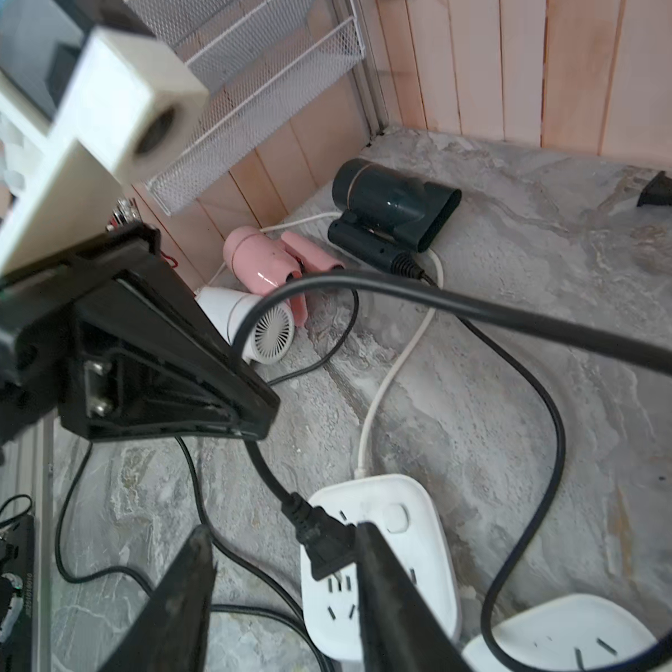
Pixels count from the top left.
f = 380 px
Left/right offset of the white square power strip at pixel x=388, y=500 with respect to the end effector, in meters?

0.070 meters right

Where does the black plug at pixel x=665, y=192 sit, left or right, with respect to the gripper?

right

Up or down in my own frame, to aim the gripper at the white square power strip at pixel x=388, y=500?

down

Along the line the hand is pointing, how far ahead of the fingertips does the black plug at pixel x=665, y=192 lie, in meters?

roughly 0.274 meters

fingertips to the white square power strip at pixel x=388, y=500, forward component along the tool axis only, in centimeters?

roughly 12.4 centimeters

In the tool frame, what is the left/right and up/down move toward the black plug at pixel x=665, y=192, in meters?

0.319 meters right and 0.044 meters up

